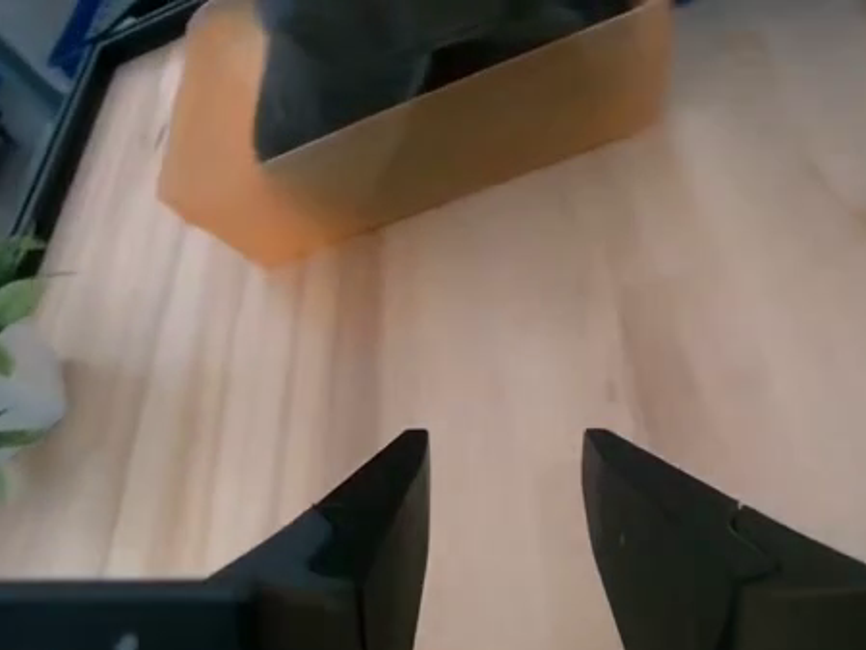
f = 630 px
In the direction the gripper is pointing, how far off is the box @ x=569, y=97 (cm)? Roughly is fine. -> Around 21 cm.
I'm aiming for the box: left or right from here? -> Right.
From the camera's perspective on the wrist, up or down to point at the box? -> Up.
